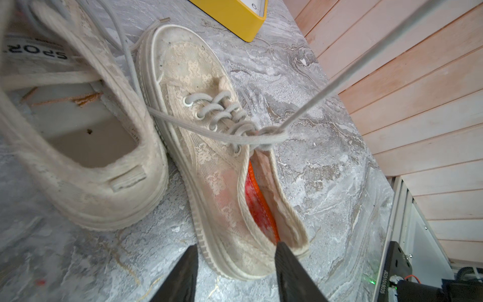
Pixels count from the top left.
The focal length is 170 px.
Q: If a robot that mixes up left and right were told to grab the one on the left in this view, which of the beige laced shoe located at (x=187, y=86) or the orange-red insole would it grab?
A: the orange-red insole
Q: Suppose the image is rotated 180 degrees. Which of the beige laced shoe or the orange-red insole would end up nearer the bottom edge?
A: the beige laced shoe
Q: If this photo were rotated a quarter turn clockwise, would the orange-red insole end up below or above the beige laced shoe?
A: below
